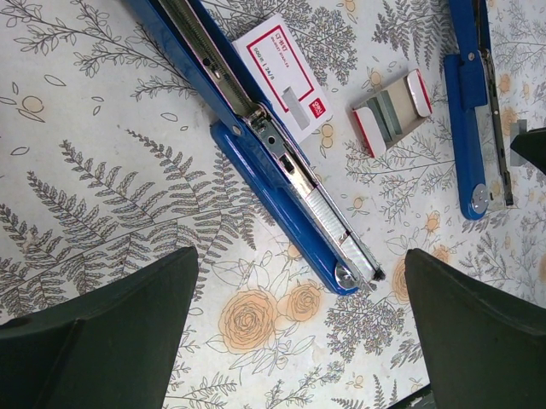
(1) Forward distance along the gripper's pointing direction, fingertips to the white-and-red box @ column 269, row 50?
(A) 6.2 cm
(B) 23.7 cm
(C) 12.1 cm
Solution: (C) 12.1 cm
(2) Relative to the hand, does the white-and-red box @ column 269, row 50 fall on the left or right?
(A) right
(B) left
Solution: (B) left
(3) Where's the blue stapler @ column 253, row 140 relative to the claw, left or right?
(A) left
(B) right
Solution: (A) left
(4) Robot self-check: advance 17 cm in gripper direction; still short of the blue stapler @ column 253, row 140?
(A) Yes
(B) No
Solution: (B) No
